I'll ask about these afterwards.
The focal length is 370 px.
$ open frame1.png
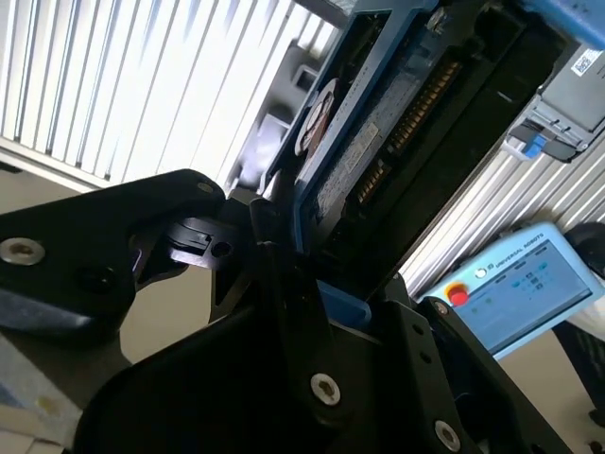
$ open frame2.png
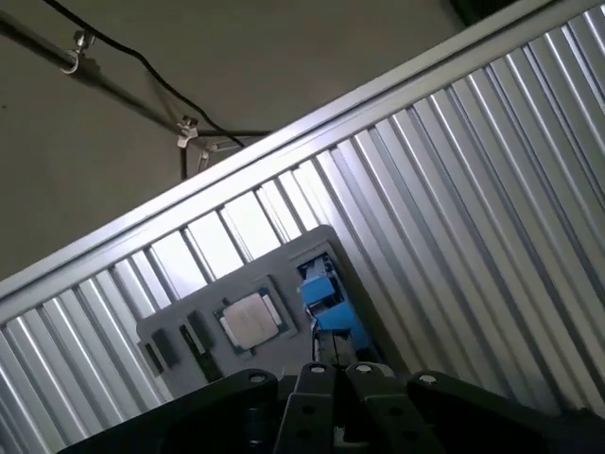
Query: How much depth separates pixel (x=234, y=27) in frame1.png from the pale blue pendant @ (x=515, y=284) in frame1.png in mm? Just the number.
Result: 160
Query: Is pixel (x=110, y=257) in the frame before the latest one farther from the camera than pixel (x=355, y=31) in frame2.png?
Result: no
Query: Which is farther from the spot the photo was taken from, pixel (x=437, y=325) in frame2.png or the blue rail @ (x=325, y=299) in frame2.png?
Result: pixel (x=437, y=325) in frame2.png
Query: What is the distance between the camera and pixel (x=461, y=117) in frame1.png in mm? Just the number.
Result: 88
